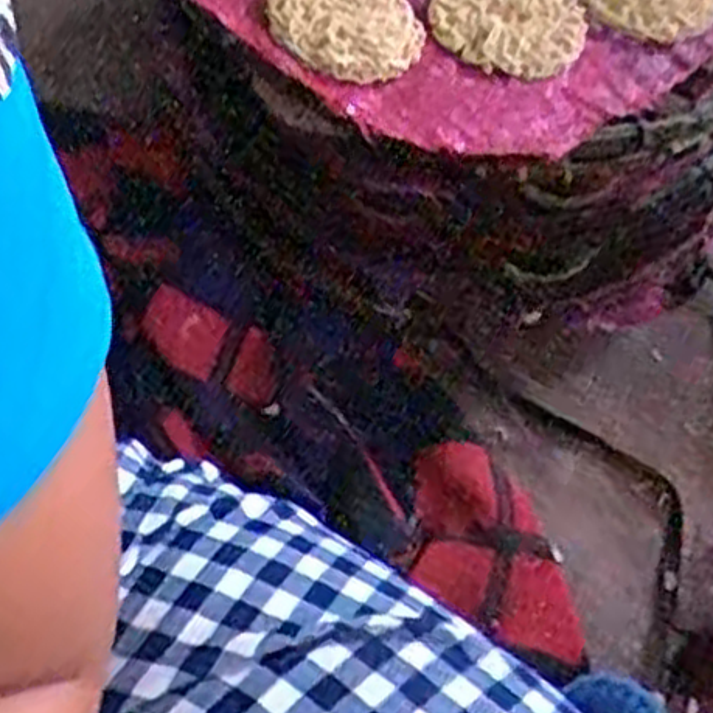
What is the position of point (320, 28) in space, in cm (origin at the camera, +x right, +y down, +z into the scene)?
(-1.7, -15.7, 52.8)

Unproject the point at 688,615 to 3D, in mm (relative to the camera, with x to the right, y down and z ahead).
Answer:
(173, 135, 598)

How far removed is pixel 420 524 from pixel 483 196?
0.594 ft

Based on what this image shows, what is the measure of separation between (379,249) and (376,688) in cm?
27.3

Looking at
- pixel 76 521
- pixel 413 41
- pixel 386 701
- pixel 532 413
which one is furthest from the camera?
pixel 532 413

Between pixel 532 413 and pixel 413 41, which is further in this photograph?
pixel 532 413

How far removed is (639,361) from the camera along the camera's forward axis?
660 mm

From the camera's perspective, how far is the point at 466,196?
549 mm

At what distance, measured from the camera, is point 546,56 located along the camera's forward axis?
54.8 centimetres

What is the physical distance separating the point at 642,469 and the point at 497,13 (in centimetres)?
26.5

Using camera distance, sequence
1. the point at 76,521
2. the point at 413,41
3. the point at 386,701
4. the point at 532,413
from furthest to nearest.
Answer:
the point at 532,413
the point at 413,41
the point at 386,701
the point at 76,521

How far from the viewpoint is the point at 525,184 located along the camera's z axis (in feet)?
1.816

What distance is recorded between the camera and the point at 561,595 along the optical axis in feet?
1.979

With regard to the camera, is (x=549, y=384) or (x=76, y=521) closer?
(x=76, y=521)

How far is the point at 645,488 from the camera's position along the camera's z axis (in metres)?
0.632

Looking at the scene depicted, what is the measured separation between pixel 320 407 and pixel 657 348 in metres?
0.201

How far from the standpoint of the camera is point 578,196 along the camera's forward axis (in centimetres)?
57.8

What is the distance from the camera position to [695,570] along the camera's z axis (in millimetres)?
605

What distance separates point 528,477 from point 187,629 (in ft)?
0.922

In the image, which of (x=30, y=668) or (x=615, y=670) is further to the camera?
(x=615, y=670)

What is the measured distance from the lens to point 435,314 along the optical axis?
2.033ft

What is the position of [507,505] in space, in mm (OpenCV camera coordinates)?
(82, 82, 621)

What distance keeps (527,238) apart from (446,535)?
0.543ft
